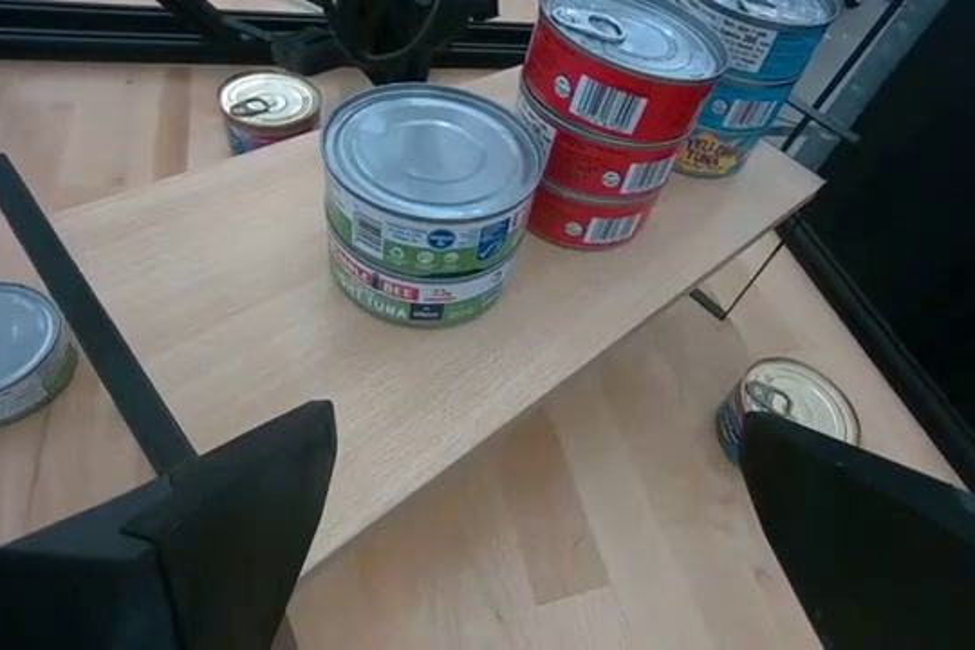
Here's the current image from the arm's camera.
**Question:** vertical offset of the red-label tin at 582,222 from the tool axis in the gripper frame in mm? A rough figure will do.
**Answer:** up: 4 mm

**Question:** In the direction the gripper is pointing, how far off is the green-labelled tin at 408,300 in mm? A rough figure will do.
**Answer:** 125 mm

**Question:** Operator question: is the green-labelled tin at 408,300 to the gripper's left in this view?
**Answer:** yep

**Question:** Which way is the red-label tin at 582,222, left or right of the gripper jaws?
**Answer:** right

